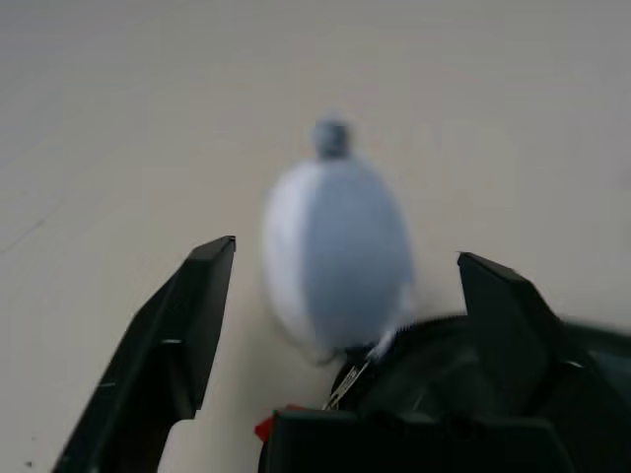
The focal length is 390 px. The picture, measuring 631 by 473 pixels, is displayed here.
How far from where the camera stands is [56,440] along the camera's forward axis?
18.9cm
